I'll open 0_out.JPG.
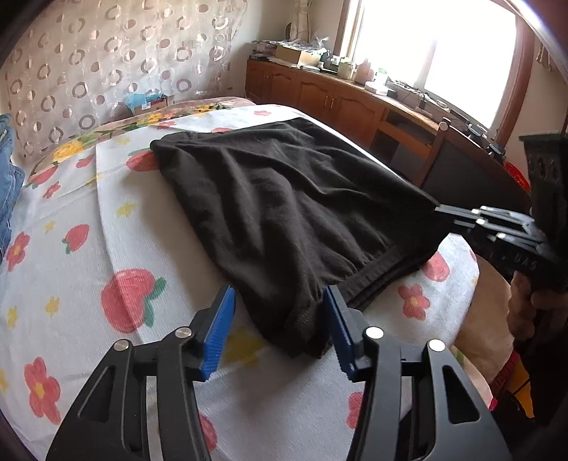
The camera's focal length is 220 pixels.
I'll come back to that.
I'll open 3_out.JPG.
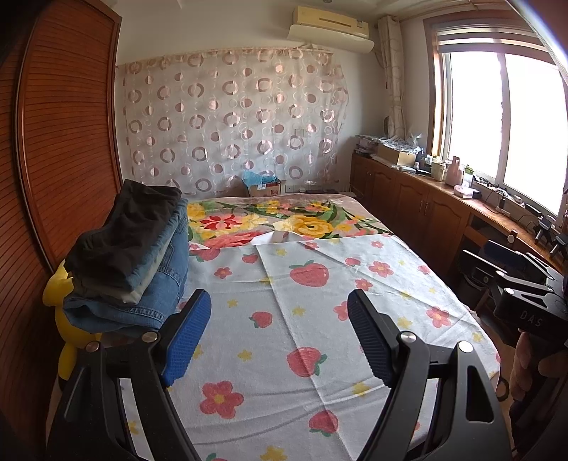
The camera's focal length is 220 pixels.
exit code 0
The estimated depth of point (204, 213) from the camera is 131.4 centimeters.
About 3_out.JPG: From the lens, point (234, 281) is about 40.7 centimeters away.
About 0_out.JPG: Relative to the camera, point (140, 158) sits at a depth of 23.5 centimeters.
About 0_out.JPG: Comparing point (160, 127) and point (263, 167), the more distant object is point (160, 127).
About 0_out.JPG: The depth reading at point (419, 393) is 5.2 centimeters.
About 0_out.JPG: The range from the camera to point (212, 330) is 7.8 centimeters.
